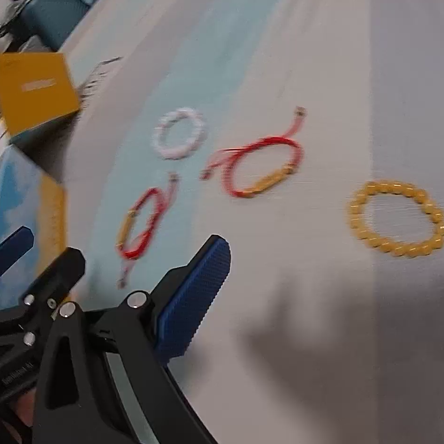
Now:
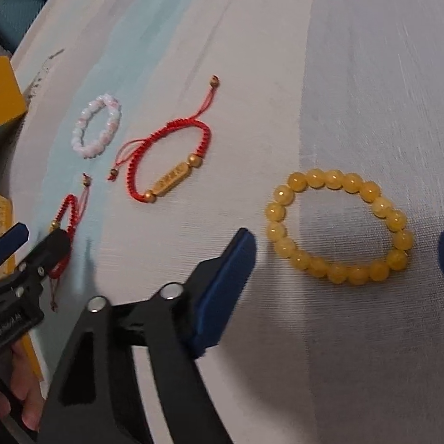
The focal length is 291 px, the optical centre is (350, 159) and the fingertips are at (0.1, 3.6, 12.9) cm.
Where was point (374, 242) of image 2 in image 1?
[423, 229]
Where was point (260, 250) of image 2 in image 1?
[343, 234]
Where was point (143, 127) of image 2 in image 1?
[235, 140]
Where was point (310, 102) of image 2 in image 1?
[377, 133]
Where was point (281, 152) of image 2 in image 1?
[358, 167]
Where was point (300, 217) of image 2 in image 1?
[373, 211]
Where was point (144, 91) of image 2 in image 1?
[230, 110]
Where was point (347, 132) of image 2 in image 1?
[405, 155]
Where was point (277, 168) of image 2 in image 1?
[356, 178]
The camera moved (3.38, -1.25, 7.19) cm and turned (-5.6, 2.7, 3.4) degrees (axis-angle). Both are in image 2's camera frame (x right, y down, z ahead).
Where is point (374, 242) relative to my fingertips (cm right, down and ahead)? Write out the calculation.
Match in image 1: (423, 229)
Lens distortion: small
Without the rotation = (423, 229) rotated by (5.6, -2.7, -3.4) degrees = (410, 195)
Parallax in y = 195 - 242 = -47 px
Pixels from centre = 195 - 159 = 36 px
Depth = (focal length * move down - pixels from centre * move ahead) / parallax = (291 * (-1.25) - 36 * 7.19) / (-47) = (-363.75 - 258.84) / (-47) = -622.59 / (-47) = 13.2 cm
Right of the camera = (x - centre x) * depth / focal length = (374 - 350) * 13.2 / 291 = 1.1 cm
Down from the camera = (y - centre y) * depth / focal length = (242 - 159) * 13.2 / 291 = 3.8 cm
Offset = (right, down, depth) - fingertips = (1.1, 3.8, 13.2) - (0.1, 3.6, 12.9) = (1.0, 0.2, 0.3) cm
If I closed now, would that point be between the fingertips? yes
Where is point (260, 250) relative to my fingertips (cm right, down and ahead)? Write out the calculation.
Match in image 1: (343, 234)
Lens distortion: too large to triangulate
Depth ~ 13.8 cm
Right of the camera ~ -4.5 cm
Down from the camera ~ 4.6 cm
Offset = (right, down, depth) - fingertips = (-4.5, 4.6, 13.8) - (0.1, 3.6, 12.9) = (-4.6, 1.0, 0.9) cm
If I closed now, would that point be between the fingertips? maybe
